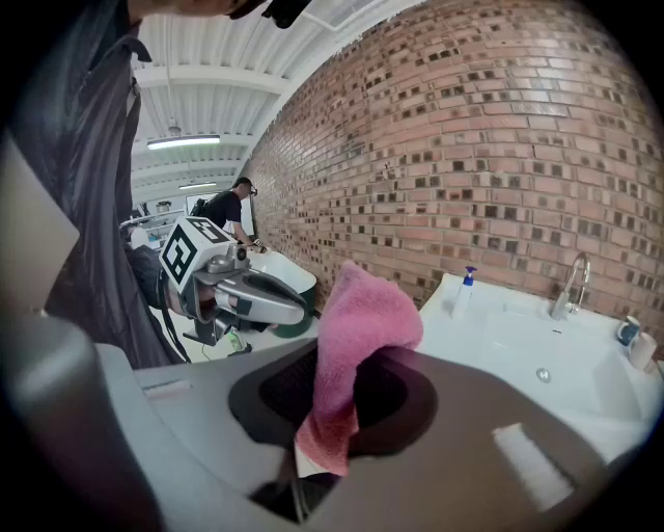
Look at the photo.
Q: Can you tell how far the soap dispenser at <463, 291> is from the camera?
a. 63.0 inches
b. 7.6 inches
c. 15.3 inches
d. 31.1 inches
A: c. 15.3 inches
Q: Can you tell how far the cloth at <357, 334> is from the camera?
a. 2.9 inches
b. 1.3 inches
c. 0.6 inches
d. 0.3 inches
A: a. 2.9 inches
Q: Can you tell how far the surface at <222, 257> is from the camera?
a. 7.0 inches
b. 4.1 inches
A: a. 7.0 inches
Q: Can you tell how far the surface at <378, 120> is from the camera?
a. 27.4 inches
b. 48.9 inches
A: a. 27.4 inches
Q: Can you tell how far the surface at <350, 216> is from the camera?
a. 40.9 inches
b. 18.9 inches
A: a. 40.9 inches
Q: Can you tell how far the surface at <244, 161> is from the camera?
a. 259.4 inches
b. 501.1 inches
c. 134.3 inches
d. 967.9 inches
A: c. 134.3 inches
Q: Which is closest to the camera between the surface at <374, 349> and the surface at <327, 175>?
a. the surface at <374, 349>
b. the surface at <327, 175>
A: a. the surface at <374, 349>
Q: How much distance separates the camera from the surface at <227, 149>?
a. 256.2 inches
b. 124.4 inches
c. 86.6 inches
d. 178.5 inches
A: b. 124.4 inches
